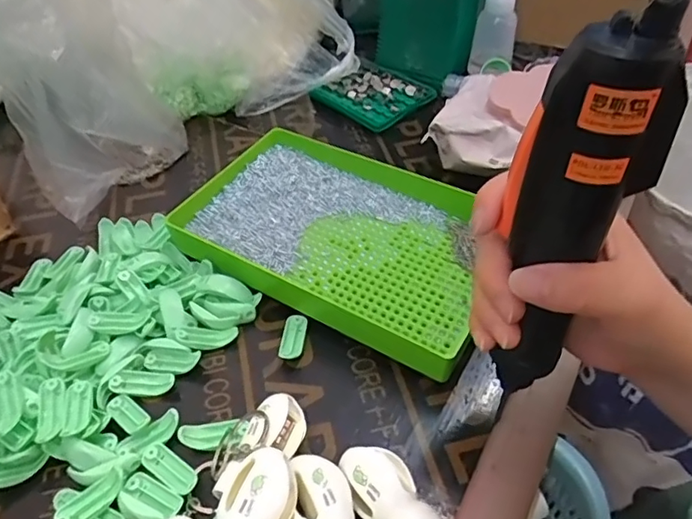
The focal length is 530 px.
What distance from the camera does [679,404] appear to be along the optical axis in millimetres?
280

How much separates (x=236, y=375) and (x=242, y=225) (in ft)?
0.411

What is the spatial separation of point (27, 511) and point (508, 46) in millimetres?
608

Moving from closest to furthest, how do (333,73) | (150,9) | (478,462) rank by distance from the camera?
(478,462) < (150,9) < (333,73)

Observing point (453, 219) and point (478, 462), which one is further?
point (453, 219)

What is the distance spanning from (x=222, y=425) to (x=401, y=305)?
145mm

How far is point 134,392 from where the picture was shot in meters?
0.347

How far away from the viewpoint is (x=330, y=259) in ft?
1.354

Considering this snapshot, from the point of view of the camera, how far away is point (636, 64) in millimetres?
166

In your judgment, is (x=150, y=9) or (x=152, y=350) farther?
(x=150, y=9)

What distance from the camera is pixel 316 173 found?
0.469m

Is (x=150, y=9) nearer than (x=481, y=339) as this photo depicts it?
No

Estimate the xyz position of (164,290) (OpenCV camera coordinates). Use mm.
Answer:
(-132, 22, 386)

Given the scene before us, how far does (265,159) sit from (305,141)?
0.128ft

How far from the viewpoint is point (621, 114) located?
177 mm

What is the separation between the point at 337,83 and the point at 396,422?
389 millimetres

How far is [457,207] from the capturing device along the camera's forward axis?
42.9cm

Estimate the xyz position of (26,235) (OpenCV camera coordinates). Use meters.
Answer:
(-0.279, -0.021, 0.460)

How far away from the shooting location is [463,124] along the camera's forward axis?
0.457m

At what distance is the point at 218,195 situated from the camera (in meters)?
0.446

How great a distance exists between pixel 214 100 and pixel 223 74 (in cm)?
3.0

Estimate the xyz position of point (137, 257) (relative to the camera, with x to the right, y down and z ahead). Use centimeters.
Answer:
(-15.8, -0.2, 40.0)

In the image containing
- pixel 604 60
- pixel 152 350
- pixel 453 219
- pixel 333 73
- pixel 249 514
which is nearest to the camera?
pixel 604 60
